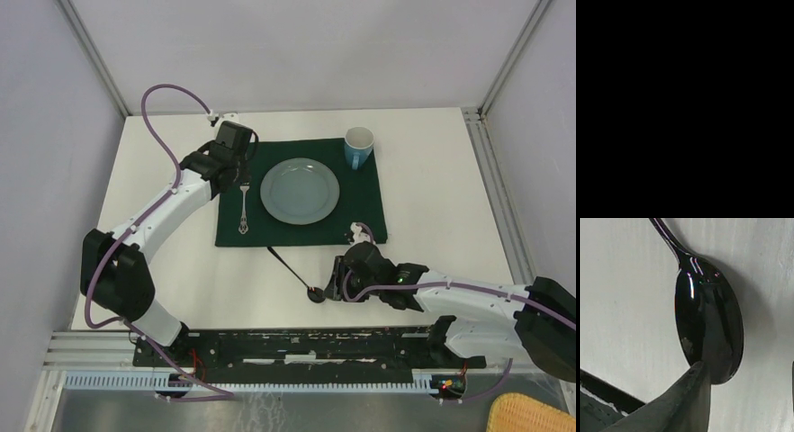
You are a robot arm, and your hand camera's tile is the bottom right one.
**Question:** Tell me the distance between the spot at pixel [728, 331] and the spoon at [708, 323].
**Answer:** Close to 0.9 centimetres.

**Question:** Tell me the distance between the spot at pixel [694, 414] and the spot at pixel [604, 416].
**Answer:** Close to 18.0 centimetres.

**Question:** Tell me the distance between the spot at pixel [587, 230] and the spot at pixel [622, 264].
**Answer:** Close to 2.6 centimetres.

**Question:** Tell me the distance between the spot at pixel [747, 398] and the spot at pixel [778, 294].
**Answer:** Close to 5.7 centimetres.

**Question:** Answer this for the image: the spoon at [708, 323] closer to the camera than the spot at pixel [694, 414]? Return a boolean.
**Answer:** False

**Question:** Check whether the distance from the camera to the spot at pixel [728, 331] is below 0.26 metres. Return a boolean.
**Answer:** True

